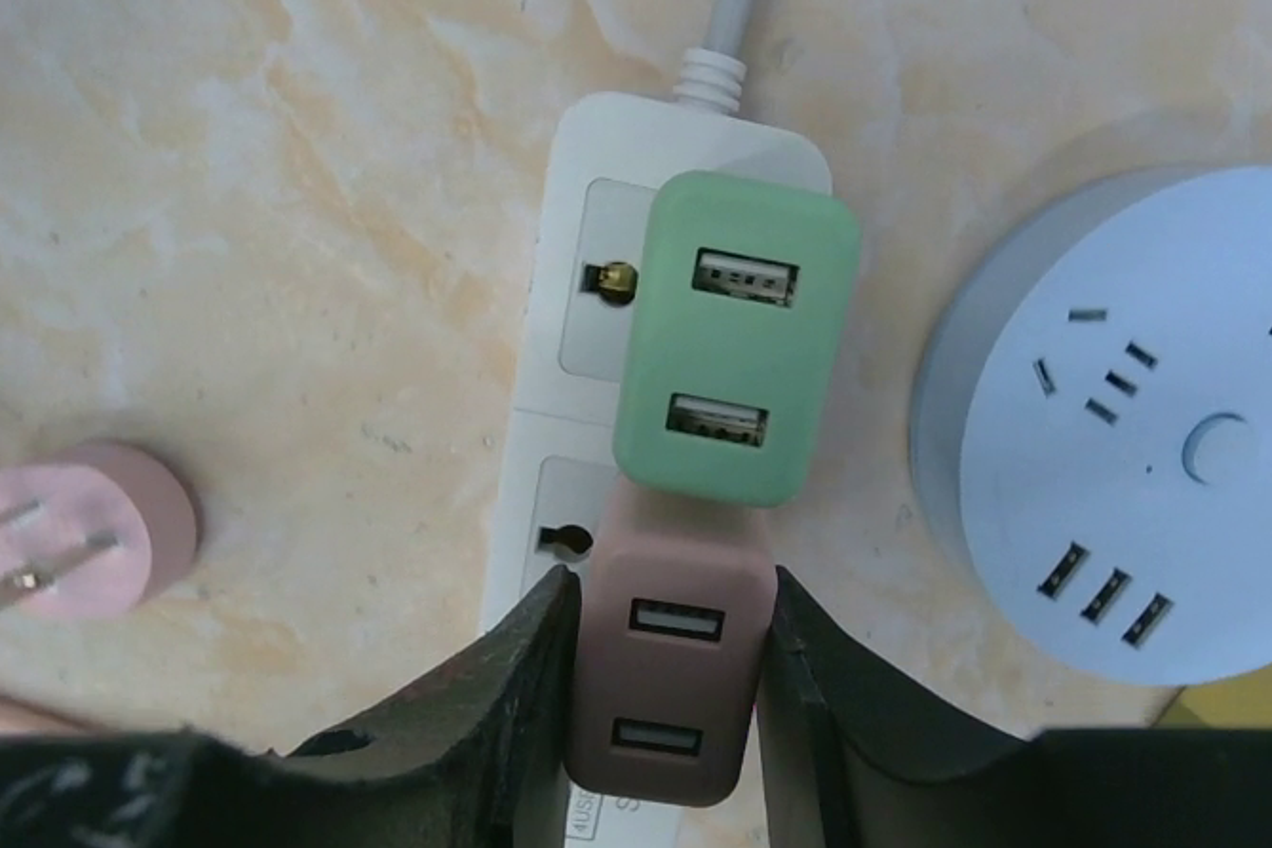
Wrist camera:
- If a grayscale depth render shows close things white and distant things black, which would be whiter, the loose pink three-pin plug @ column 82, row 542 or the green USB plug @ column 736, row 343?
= the green USB plug
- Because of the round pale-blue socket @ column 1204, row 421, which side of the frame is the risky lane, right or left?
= right
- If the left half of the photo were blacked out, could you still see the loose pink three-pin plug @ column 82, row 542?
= no
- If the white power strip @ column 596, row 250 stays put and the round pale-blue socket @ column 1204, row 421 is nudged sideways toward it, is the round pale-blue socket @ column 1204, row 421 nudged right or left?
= left
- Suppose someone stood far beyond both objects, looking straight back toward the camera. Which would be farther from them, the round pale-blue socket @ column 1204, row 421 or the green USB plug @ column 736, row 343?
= the green USB plug
